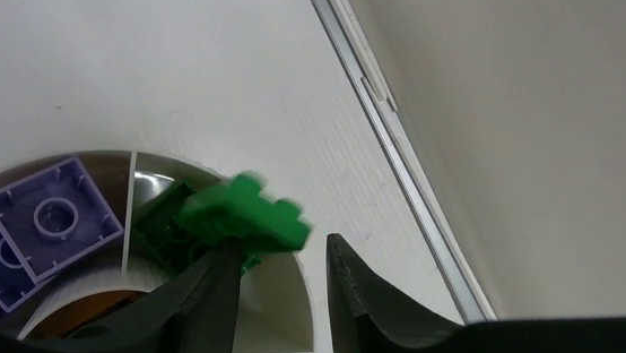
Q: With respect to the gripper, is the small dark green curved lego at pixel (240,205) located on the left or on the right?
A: Left
